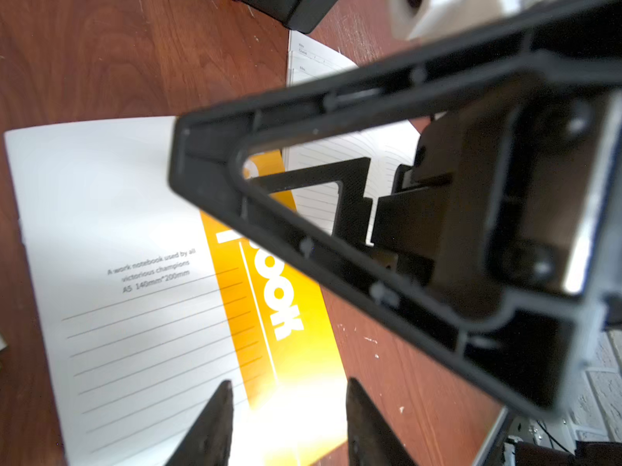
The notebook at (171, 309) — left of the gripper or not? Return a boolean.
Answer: true
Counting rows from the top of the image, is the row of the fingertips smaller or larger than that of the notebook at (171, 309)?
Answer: larger
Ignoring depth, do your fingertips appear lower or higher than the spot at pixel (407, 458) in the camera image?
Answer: higher
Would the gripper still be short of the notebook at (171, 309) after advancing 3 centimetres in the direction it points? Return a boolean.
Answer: true
